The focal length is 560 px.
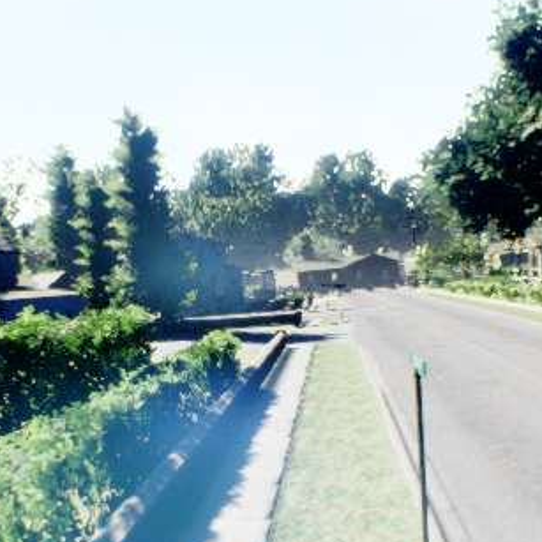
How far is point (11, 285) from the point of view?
38.8 meters

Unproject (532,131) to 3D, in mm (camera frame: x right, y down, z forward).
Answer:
(17911, -9332, 43542)

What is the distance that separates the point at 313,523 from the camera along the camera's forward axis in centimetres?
726

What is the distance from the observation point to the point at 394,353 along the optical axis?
23068mm

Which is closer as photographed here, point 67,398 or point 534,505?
point 534,505

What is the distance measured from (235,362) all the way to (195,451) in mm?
8141

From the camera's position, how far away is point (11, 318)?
29755mm

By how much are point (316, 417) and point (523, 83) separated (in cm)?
4173

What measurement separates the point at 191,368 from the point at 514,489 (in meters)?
6.12

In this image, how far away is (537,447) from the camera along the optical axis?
10361mm

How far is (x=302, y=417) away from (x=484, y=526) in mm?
6119

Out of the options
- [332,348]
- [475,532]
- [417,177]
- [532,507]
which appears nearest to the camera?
[475,532]

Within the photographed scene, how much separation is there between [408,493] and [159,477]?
3645mm

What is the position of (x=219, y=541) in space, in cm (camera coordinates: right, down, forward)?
(-66, 347, 683)

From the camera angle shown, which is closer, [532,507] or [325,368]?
[532,507]

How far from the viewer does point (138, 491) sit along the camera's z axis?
21.9 ft

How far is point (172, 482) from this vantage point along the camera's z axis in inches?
295

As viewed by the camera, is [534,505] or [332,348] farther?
[332,348]

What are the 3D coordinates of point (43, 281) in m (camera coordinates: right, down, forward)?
(-30.52, 1.60, 72.62)

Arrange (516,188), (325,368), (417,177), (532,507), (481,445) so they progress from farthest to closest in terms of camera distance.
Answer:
1. (417,177)
2. (516,188)
3. (325,368)
4. (481,445)
5. (532,507)

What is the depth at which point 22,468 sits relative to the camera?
5.03 metres

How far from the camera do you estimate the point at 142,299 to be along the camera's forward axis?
39786mm

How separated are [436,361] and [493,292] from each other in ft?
107
